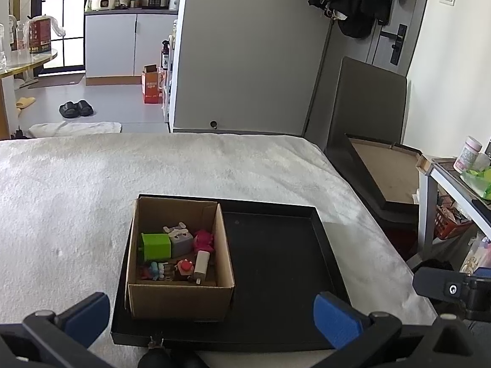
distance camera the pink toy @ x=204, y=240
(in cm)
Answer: ~56.9 cm
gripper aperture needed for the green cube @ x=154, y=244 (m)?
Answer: ~0.050 m
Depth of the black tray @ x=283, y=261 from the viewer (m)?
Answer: ~0.617 m
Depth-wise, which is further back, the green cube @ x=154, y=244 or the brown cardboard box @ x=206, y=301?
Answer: The green cube
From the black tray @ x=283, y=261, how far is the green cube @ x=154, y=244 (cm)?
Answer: ~26.2 cm
